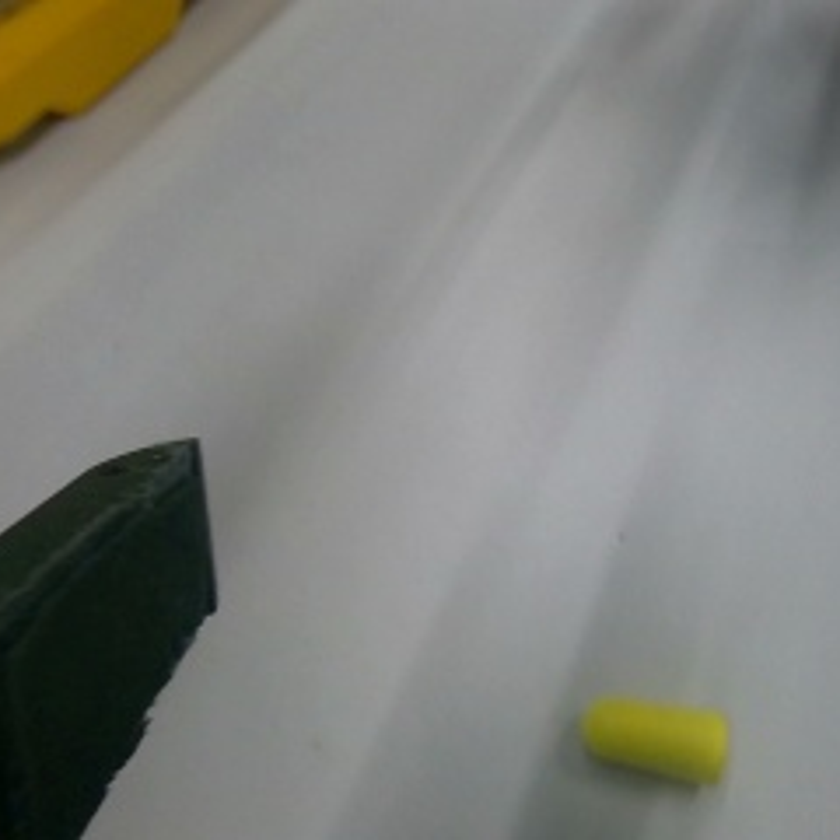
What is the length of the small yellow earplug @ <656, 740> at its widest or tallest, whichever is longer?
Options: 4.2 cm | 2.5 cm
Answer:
2.5 cm
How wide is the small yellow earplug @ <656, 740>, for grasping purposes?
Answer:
1.2 cm
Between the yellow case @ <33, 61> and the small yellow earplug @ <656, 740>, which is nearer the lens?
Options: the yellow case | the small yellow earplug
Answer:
the small yellow earplug
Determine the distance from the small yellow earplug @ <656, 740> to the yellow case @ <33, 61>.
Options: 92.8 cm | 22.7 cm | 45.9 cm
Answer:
22.7 cm
